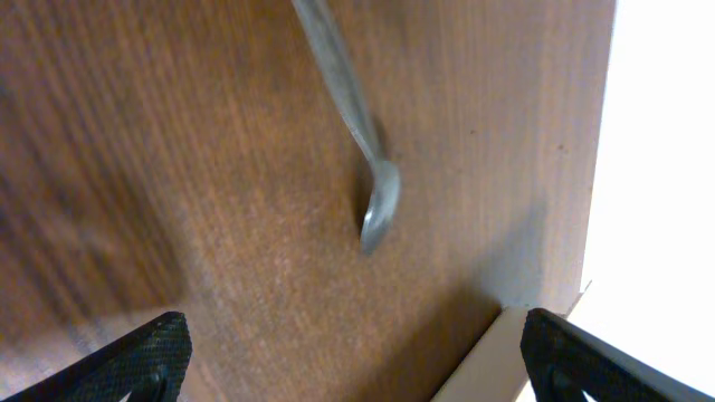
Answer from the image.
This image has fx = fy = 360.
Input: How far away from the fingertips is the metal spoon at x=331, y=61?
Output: Roughly 8.6cm
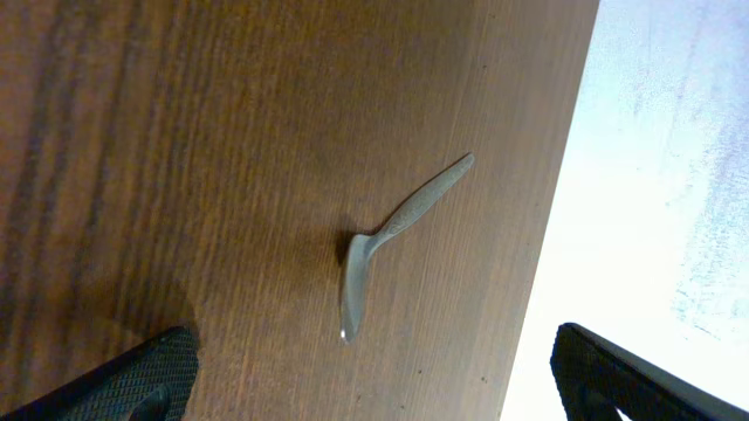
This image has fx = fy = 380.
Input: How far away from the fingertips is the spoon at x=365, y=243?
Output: Roughly 5.5cm
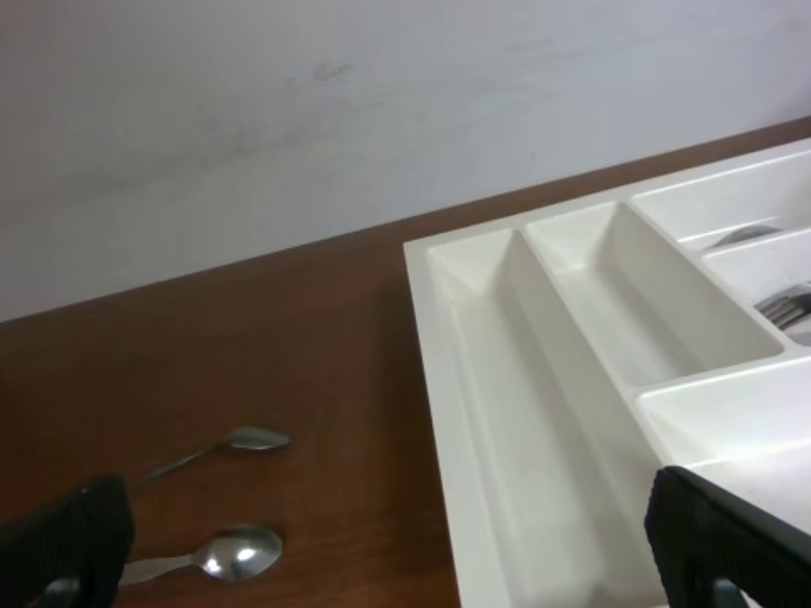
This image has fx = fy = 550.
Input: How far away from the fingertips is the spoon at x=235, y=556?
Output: Roughly 22.7cm
